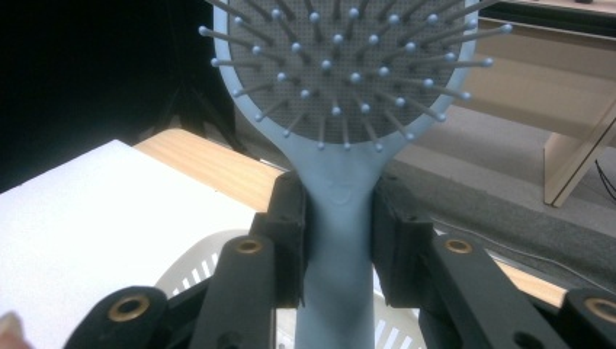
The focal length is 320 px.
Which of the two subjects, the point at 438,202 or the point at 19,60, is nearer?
the point at 19,60

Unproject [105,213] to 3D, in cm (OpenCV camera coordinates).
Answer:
(-22.5, 4.3, 34.9)

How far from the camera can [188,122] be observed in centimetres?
145.0

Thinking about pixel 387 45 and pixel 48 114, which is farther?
pixel 48 114

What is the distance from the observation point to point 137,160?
0.423m

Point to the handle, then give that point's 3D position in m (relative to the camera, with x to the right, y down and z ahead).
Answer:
[334,240], at (0.008, 0.019, 0.090)

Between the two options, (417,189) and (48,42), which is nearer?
(48,42)

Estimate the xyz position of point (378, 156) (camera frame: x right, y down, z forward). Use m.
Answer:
(0.019, -0.005, 0.086)

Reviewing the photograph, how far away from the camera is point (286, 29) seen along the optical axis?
76 mm

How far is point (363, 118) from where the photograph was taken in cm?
8.2

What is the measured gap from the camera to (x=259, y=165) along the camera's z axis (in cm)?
45.3

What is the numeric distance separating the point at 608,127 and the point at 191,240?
1474 mm

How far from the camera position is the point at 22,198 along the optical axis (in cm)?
35.8

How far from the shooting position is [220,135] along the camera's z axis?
1627mm

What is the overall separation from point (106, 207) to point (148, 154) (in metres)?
0.121

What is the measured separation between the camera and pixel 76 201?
0.360m

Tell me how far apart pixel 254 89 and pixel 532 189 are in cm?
175.8
